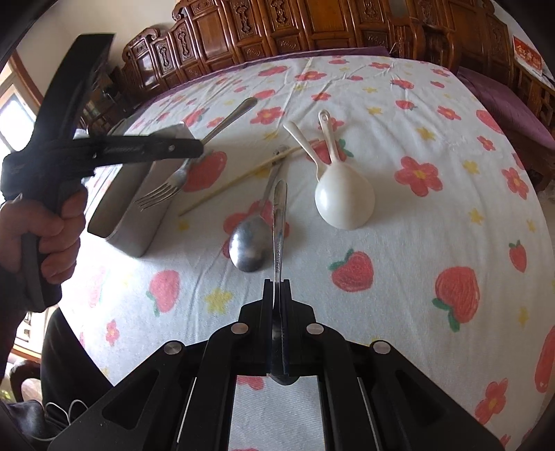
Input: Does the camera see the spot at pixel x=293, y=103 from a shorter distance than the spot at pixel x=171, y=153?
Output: No
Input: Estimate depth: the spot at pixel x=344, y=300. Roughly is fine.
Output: Approx. 15 centimeters
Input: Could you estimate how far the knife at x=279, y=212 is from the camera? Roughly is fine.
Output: Approx. 15 centimeters
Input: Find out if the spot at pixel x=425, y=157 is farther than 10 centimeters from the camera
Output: Yes
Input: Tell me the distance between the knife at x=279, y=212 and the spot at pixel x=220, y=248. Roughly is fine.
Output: Approx. 8 centimeters
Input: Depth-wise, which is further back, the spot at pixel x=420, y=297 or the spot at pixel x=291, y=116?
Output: The spot at pixel x=291, y=116
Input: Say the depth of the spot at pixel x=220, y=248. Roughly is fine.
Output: Approx. 21 centimeters
